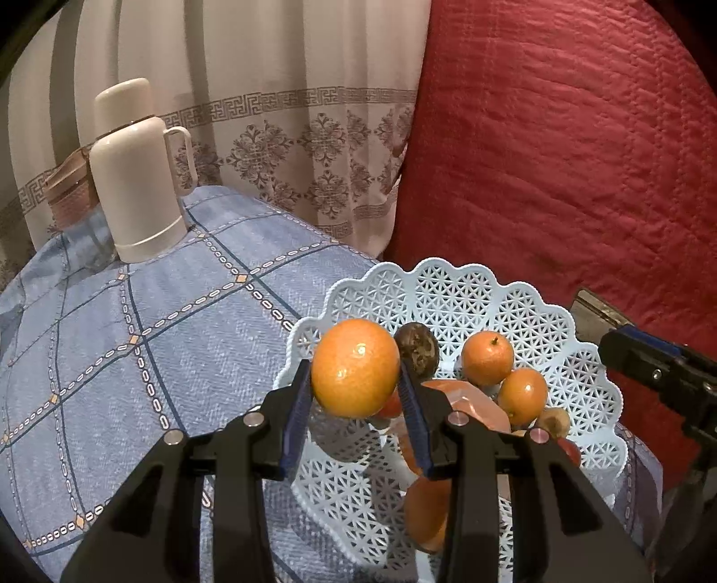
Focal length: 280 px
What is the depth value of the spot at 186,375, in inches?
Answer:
6.9 inches
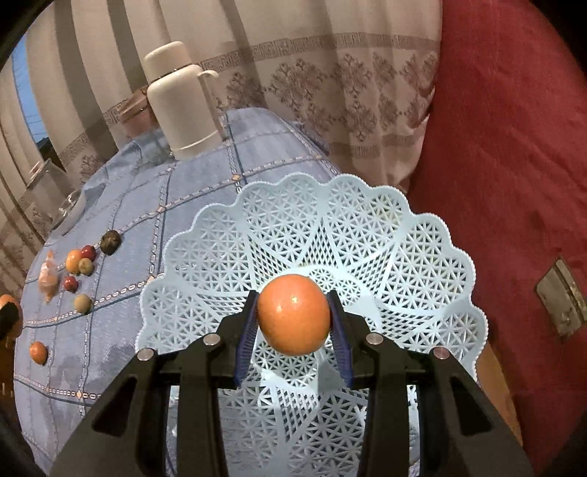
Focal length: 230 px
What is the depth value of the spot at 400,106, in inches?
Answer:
25.4 inches
